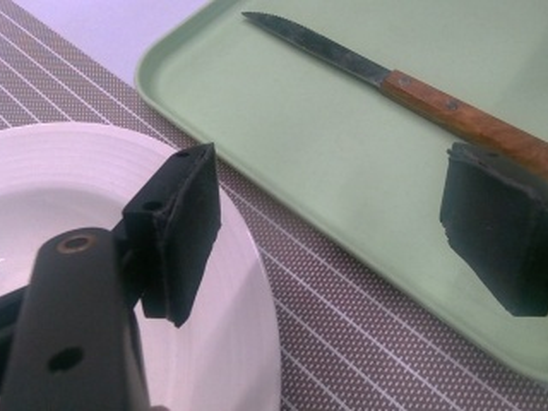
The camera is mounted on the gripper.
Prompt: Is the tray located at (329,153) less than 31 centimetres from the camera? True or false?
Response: true

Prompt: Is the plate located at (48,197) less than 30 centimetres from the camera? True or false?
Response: true

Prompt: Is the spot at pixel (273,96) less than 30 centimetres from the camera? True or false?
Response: true

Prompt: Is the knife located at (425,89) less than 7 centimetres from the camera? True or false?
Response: false

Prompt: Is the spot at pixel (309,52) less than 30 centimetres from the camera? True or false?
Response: true

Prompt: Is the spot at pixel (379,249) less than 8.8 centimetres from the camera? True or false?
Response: false

